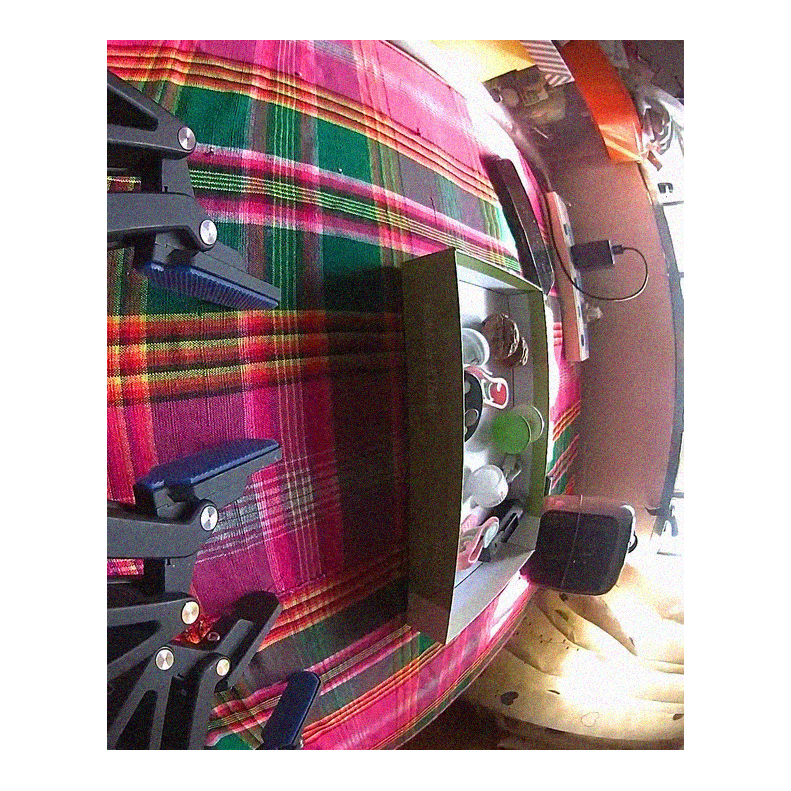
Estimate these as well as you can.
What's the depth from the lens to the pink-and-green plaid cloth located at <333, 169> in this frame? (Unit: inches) 5.5 inches
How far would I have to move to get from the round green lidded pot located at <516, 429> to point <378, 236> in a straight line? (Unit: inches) 6.6 inches
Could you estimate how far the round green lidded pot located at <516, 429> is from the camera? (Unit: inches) 9.5 inches
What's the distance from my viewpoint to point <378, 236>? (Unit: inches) 6.4 inches
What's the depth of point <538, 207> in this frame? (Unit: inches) 15.3 inches
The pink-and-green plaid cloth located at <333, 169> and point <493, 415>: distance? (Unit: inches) 8.2 inches
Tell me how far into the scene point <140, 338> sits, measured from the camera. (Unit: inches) 3.4 inches
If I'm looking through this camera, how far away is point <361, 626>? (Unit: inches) 6.6 inches
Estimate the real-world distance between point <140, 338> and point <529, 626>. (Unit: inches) 36.1 inches
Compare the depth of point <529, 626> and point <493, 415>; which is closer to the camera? Point <493, 415>
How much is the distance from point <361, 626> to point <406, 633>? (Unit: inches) 2.2 inches
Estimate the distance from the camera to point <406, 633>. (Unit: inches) 8.0 inches
